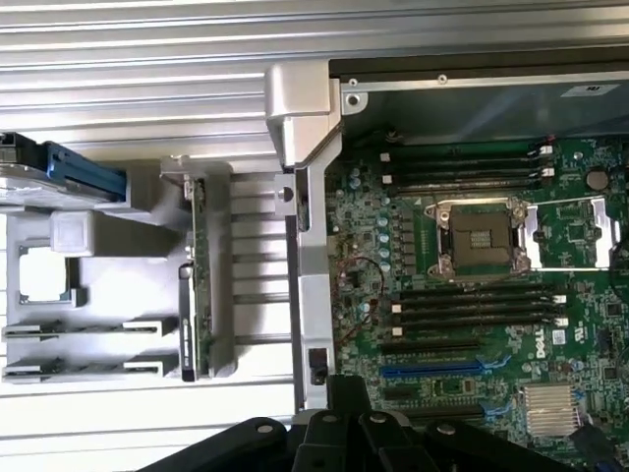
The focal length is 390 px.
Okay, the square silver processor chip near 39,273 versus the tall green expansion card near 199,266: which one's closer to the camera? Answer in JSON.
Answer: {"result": "tall green expansion card"}
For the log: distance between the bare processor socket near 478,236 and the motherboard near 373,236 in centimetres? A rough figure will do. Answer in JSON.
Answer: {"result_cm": 10}
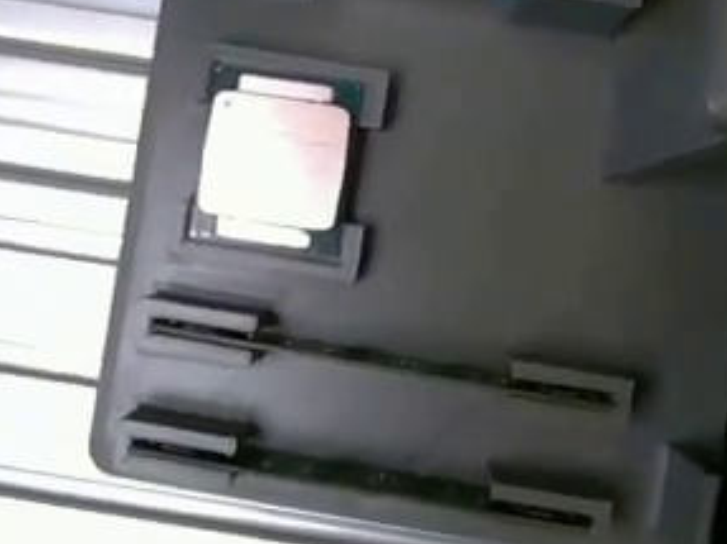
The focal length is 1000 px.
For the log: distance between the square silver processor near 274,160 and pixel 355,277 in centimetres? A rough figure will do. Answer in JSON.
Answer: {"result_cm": 4}
